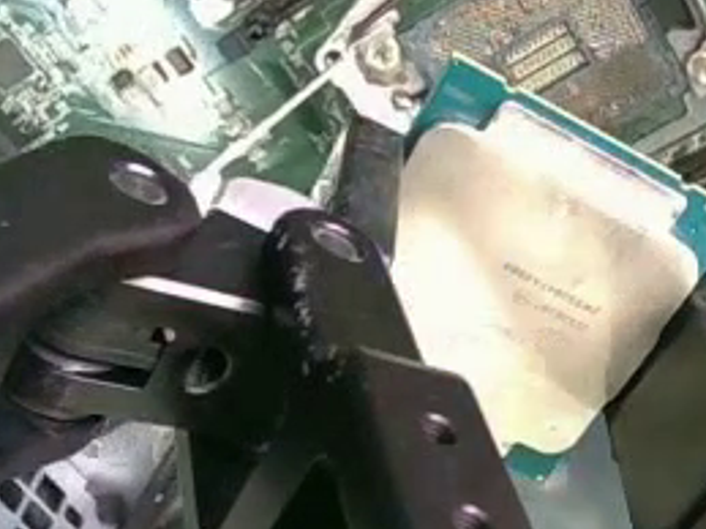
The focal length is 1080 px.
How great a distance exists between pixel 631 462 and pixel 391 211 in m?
0.048

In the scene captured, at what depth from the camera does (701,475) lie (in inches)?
4.92

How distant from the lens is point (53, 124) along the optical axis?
0.996 ft

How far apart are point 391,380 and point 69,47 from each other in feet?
0.745

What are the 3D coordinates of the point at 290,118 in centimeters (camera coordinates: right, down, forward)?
(-1.6, -3.9, 29.7)

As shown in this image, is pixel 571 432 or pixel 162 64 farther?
pixel 162 64

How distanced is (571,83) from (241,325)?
0.197 meters

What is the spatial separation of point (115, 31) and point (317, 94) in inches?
2.13

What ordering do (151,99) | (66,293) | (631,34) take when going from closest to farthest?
1. (66,293)
2. (631,34)
3. (151,99)

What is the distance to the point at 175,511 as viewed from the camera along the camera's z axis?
0.379 metres

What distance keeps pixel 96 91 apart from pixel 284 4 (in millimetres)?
58

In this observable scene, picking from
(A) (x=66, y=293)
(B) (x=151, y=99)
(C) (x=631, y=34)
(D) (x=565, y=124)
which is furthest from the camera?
(B) (x=151, y=99)

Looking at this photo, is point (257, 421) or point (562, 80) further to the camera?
point (562, 80)

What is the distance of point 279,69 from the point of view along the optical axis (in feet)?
0.956

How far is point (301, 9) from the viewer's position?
0.283 metres

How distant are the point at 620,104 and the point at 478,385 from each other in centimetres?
15.6

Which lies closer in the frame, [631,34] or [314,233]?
[314,233]

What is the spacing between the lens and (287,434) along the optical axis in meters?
0.095

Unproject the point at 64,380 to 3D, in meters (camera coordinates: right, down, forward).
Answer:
(-0.026, 0.011, 0.101)

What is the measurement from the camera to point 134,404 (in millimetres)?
104

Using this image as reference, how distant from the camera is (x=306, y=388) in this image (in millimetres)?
94

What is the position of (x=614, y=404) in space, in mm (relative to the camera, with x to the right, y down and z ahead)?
(37, 20, 150)

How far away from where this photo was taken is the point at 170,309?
0.338ft
